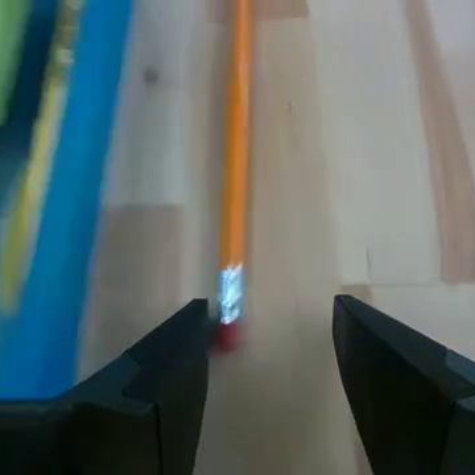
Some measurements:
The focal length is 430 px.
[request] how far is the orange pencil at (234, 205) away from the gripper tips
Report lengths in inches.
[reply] 1.4 inches
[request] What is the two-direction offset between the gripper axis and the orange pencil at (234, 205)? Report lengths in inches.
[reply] 0.4 inches left / 0.9 inches up
